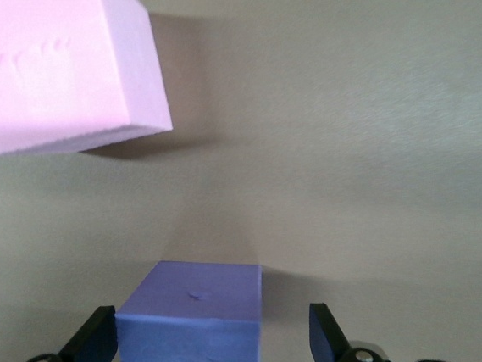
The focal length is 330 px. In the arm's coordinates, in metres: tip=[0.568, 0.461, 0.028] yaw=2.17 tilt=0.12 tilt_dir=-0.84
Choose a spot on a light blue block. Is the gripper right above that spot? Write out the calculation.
Light blue block: pixel (188, 325)
Going straight down, the gripper lands at: (213, 310)
Error right in the image ~ -0.004 m
Error up in the image ~ 0.012 m (as if seen from straight overhead; perspective puts the point's pixel below the landing spot)
Image right, in the arm's axes = (cos(yaw), sin(yaw)) = (cos(2.17), sin(2.17)) = (-0.564, 0.826)
Image up, in the arm's axes = (-sin(yaw), cos(yaw)) = (-0.826, -0.564)
Move = error right * image right + error up * image up = -0.004 * (-0.564, 0.826) + 0.012 * (-0.826, -0.564) = (-0.008, -0.010) m
New position = tip + move = (0.568, 0.461) + (-0.008, -0.010) = (0.560, 0.451) m
Distance to move = sqrt((-0.008)**2 + (-0.010)**2) = 0.013 m
Lined up (within 0.02 m)? 0.013 < 0.02, so yes
